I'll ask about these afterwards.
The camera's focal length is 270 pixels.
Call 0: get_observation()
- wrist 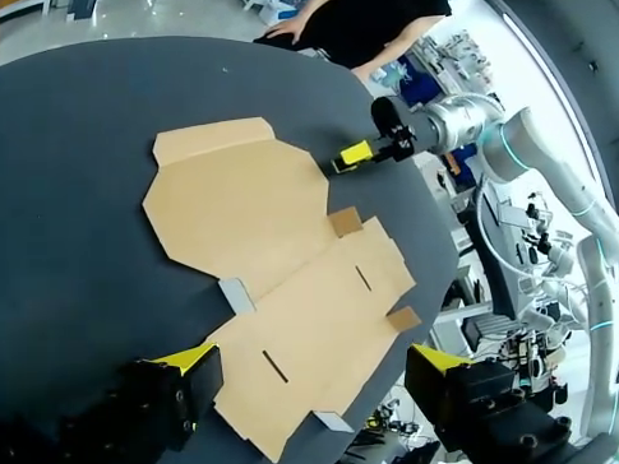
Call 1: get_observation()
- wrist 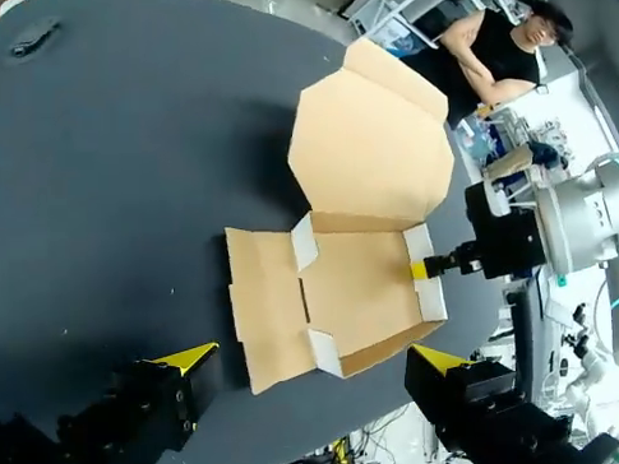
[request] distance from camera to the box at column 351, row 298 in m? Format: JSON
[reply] {"estimate_m": 0.288}
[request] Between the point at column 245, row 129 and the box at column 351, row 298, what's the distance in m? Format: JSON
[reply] {"estimate_m": 0.222}
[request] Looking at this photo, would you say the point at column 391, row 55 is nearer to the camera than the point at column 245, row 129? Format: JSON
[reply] {"estimate": true}
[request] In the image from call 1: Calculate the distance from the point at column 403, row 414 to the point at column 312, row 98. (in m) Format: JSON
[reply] {"estimate_m": 1.692}
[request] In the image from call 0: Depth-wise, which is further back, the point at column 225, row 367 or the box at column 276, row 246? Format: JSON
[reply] {"estimate": "box at column 276, row 246"}
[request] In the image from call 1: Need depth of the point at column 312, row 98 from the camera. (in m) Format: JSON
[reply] {"estimate_m": 0.202}
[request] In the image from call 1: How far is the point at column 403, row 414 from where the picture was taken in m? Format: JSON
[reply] {"estimate_m": 1.263}
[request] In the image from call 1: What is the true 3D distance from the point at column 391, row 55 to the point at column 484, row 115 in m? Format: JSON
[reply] {"estimate_m": 4.474}
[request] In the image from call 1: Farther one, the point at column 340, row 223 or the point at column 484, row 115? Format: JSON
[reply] {"estimate": "point at column 484, row 115"}
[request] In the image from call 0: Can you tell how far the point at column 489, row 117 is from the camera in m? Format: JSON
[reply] {"estimate_m": 0.429}
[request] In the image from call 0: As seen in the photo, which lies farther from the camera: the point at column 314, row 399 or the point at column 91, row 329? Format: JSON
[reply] {"estimate": "point at column 314, row 399"}
